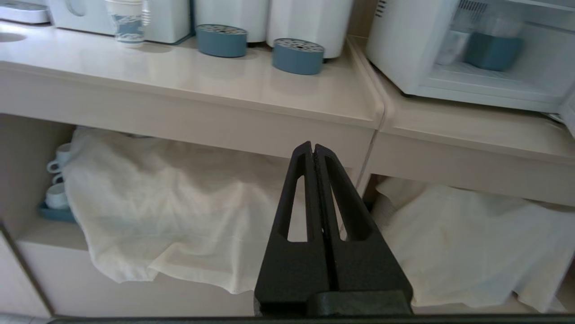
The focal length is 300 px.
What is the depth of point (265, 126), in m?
0.514
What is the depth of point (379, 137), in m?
0.510
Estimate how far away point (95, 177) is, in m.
0.772
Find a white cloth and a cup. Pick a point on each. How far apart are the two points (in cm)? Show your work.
White cloth: pixel (172, 199), depth ≈ 75.9 cm
Cup: pixel (55, 165), depth ≈ 83.4 cm
Difference in the image plane ≈ 37.7 cm
Depth difference = 83.4 − 75.9 = 7.5 cm
Total distance = √(difference in the image plane² + depth difference²) = √(37.7² + 7.5²) = 38.4 cm
